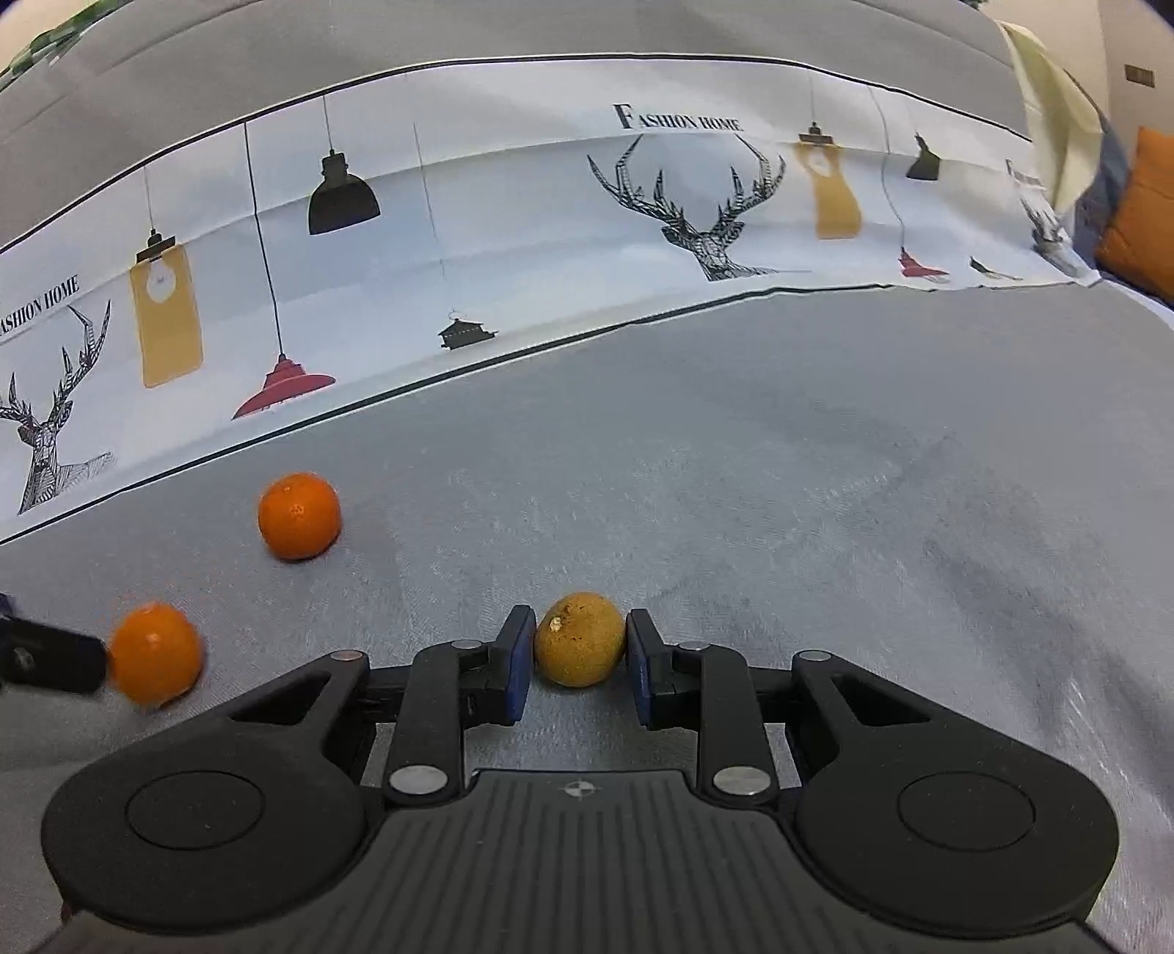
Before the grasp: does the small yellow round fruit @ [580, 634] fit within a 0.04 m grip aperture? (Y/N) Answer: Y.
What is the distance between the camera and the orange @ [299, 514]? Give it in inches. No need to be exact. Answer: 8 in.
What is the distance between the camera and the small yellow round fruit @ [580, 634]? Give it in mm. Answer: 130 mm.
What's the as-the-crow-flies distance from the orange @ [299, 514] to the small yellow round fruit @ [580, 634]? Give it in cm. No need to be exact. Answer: 13 cm.
